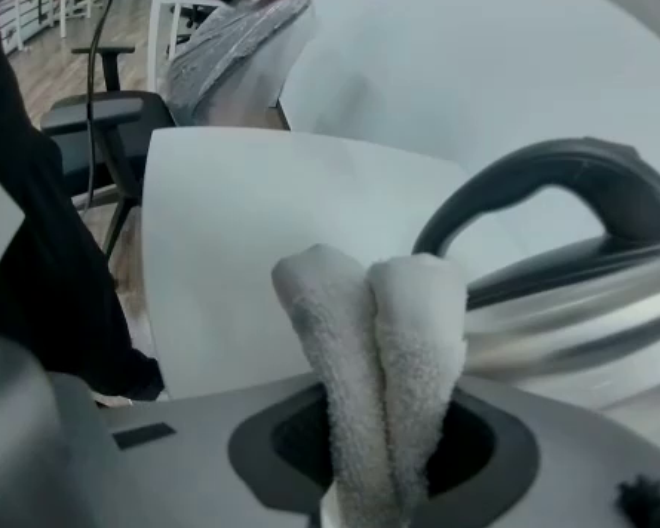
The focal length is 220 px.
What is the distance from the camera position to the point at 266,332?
0.17m

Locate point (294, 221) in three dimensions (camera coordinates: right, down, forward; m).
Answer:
(-0.036, -0.042, 0.225)

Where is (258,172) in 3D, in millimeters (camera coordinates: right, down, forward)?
(-79, -96, 235)

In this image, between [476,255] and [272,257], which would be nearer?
[272,257]

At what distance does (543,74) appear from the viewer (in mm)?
231

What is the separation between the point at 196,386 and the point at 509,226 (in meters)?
0.58

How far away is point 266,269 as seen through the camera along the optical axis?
19.2 centimetres

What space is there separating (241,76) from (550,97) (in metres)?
0.76

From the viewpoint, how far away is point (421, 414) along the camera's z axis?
6.0 cm

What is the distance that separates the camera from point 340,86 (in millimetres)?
865

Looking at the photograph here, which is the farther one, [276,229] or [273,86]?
[273,86]

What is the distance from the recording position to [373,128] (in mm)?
739

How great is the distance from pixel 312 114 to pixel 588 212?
4.329 feet

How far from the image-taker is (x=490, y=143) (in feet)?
1.28

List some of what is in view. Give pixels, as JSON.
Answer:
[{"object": "cloth", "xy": [371, 352]}]

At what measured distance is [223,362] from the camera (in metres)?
0.15

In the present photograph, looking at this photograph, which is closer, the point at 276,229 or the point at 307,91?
the point at 276,229

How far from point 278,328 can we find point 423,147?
632mm
